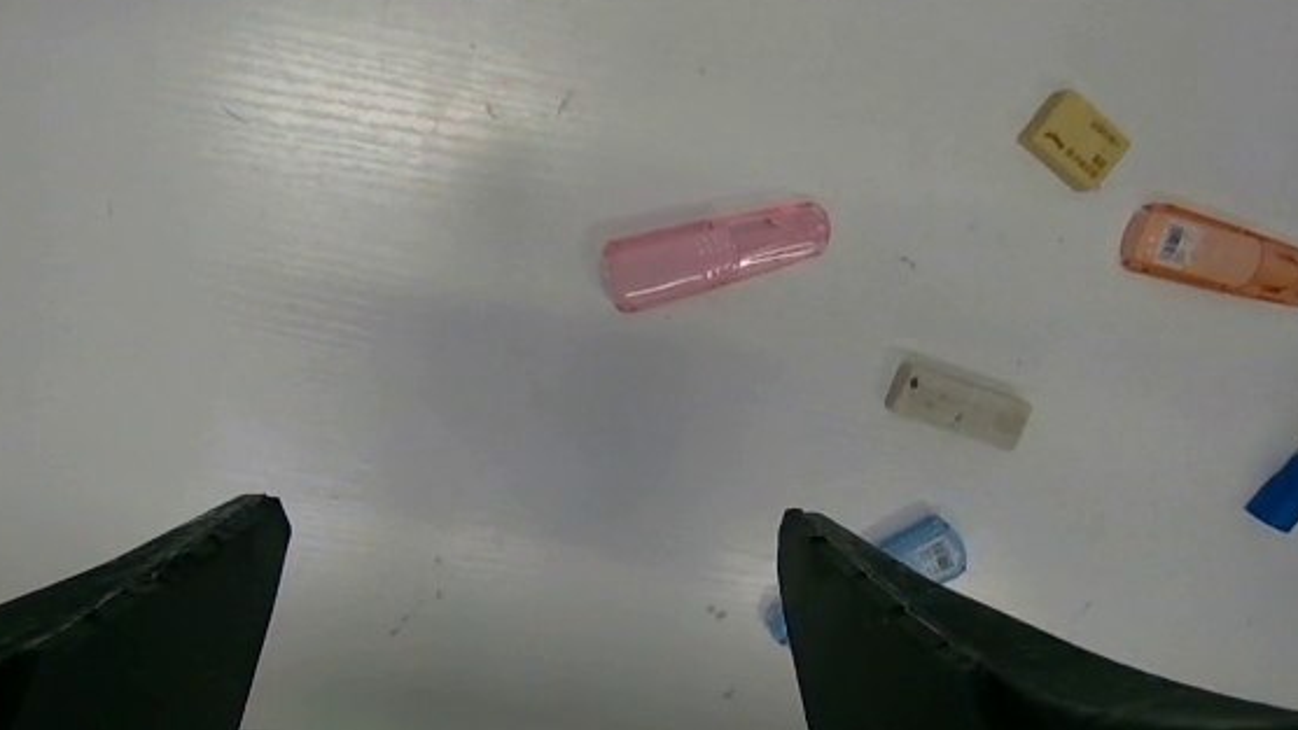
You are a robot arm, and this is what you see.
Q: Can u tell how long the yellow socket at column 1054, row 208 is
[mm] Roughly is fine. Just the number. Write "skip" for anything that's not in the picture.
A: skip
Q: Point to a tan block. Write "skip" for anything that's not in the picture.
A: column 1075, row 138
